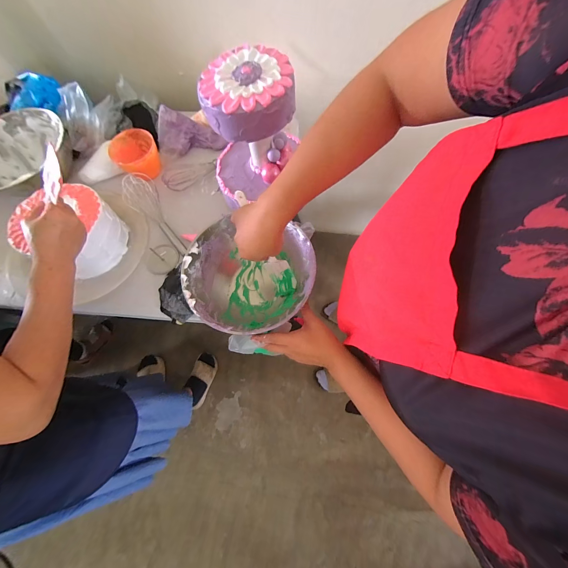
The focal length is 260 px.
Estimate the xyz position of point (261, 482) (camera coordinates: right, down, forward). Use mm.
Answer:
(-89, 792, 1046)

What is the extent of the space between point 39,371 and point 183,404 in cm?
59.9

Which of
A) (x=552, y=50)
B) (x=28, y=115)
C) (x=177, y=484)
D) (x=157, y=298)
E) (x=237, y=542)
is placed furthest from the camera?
(x=177, y=484)

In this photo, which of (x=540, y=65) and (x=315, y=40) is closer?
(x=540, y=65)

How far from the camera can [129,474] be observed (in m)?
0.682

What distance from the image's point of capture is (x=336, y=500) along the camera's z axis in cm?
104.3

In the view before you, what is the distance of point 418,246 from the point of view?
0.706ft

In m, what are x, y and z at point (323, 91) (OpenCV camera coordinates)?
(0.107, -0.519, 0.708)

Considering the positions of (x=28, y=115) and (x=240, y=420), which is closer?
(x=28, y=115)

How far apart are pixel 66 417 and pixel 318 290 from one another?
100.4 cm

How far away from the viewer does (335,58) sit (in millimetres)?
614

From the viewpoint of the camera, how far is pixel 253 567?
3.139 ft

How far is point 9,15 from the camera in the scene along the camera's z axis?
661mm

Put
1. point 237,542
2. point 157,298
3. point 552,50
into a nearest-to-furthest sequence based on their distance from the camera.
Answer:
point 552,50 < point 157,298 < point 237,542

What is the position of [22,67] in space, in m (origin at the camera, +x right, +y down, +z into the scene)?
(-0.744, -0.616, 0.745)

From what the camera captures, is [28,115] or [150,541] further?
[150,541]

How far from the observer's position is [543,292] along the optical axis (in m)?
0.155

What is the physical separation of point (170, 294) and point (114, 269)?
0.159 m

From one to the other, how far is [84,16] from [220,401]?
4.435 feet

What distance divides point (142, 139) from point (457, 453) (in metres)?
0.852

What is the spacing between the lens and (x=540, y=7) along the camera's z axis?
159mm

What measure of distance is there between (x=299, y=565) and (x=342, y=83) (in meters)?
1.574

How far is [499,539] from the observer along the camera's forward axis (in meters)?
0.207
